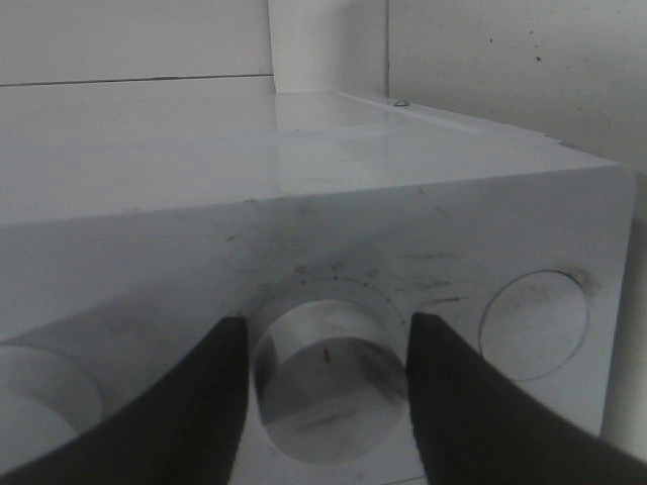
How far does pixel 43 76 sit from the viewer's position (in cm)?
78.3

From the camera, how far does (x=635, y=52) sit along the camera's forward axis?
0.160 meters

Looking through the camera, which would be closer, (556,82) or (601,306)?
(601,306)

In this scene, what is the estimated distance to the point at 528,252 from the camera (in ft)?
0.457

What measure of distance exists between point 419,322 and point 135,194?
2.94 inches

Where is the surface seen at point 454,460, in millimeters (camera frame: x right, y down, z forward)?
(22, 40, 86)

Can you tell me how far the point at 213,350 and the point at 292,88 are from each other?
0.691m

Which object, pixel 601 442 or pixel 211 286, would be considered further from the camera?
pixel 211 286

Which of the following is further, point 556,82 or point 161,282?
point 556,82

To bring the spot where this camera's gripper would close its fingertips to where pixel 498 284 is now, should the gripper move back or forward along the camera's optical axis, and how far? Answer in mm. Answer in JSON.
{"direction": "forward", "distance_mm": 20}

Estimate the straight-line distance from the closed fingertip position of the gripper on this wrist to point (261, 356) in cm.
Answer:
1.5

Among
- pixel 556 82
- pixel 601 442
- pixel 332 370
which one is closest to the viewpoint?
pixel 601 442

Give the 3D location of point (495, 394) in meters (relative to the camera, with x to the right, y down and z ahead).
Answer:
(0.028, 0.028, 0.082)

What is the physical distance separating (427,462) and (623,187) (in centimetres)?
9.3

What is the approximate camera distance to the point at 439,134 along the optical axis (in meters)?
0.194

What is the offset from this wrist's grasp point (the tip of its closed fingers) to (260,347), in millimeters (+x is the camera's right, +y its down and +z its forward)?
(-16, 0, 5)

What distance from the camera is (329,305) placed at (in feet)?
0.416

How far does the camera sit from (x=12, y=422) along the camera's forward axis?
0.339ft

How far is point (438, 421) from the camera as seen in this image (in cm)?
9.5

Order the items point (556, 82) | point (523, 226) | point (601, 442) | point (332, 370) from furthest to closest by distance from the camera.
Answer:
point (556, 82), point (523, 226), point (332, 370), point (601, 442)

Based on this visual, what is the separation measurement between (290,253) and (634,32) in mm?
130

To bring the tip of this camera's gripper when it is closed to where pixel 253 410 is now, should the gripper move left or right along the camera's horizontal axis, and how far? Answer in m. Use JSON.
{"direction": "left", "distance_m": 0.019}

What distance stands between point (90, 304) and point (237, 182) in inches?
1.79

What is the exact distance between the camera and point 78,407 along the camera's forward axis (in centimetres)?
11.2

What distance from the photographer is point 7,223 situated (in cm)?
10.8

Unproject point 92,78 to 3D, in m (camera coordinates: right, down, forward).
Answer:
(-0.363, -0.228, 0.802)

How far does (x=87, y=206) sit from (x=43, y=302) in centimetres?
2.3
